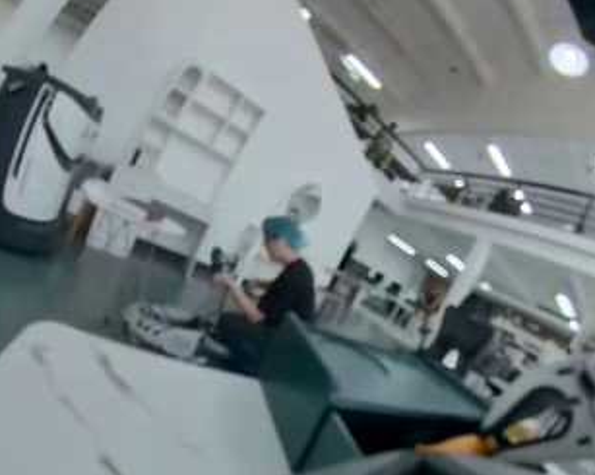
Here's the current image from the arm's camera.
Operator: How far off is the spot at pixel (497, 448) from whoever took this picture?
A) 0.08 m
B) 0.18 m
Robot: B)
Operator: The spot at pixel (537, 140) is how far from the camera?
A) 10.32 m
B) 20.67 m
C) 5.15 m
D) 41.39 m
Robot: C)
Operator: Given the spot at pixel (177, 456) and the spot at pixel (522, 161), return the one closer to the camera.
A) the spot at pixel (177, 456)
B) the spot at pixel (522, 161)
Robot: A)
Operator: Need depth of the spot at pixel (264, 66) from the camera.
A) 3.24 m
B) 10.44 m
C) 5.82 m
D) 18.72 m
Robot: A)
Operator: what depth is the spot at pixel (409, 70) at
A) 7.06 m
B) 3.24 m
Robot: A)
Operator: Let me know whether the spot at pixel (394, 225) is farther from the camera than 8.4 m.
A) Yes
B) No
Robot: B)
Operator: Could you tell me how far apart the spot at pixel (522, 161) and the spot at pixel (264, 66) really are?
A) 4.37 m
B) 2.90 m
C) 1.93 m
D) 6.58 m
Robot: D)
